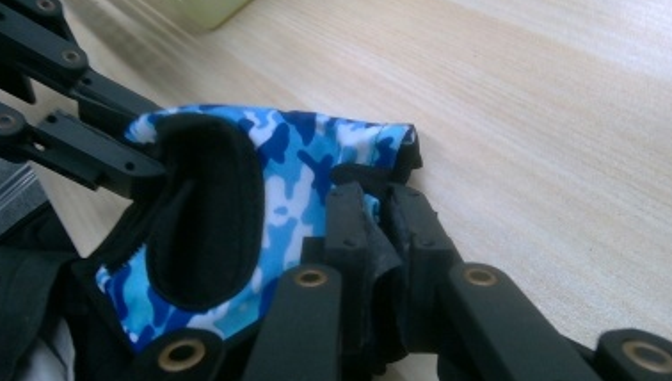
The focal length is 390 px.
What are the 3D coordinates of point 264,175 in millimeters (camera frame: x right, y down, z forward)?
(-18, -4, 95)

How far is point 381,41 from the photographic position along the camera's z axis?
0.176m

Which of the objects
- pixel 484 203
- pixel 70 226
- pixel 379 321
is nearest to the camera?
pixel 379 321

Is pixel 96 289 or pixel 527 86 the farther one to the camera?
pixel 527 86

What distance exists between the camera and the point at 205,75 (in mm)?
195

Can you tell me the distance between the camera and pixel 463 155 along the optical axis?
14.0cm

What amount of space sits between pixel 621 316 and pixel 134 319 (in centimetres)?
12.8

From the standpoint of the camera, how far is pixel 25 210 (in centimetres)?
107.3

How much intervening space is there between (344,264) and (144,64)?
194mm

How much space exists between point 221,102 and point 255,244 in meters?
0.113

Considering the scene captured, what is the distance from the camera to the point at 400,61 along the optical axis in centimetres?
16.8

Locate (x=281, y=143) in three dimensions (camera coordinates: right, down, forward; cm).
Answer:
(-1.4, -1.2, 9.7)

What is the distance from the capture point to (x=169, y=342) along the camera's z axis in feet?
0.182

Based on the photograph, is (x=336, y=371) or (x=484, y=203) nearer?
(x=336, y=371)

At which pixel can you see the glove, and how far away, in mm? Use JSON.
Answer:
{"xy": [299, 175], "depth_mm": 98}

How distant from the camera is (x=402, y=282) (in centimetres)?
7.7

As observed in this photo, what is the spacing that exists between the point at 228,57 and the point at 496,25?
12.8 centimetres

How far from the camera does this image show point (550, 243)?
0.392 ft
